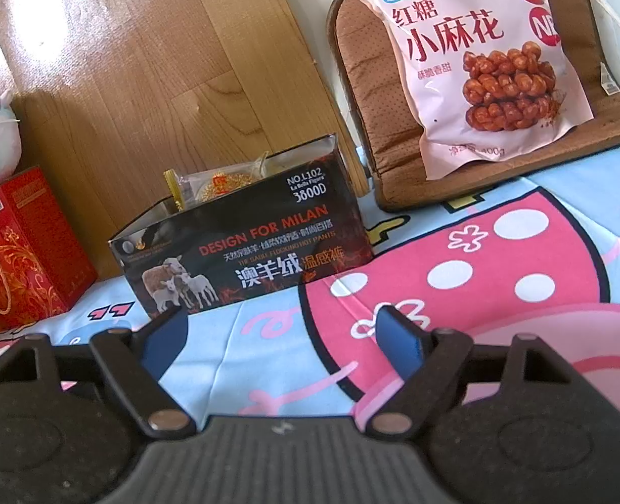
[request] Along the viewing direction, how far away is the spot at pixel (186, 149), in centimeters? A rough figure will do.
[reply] 43 centimeters.
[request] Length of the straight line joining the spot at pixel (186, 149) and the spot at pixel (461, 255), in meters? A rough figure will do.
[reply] 0.35 meters.
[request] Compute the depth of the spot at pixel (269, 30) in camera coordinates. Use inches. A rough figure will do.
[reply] 14 inches.
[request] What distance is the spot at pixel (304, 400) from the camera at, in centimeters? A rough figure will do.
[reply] 17 centimeters.
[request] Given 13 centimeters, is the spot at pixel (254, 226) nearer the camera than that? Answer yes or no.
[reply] No.
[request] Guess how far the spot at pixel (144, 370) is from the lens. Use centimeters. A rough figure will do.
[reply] 8 centimeters.
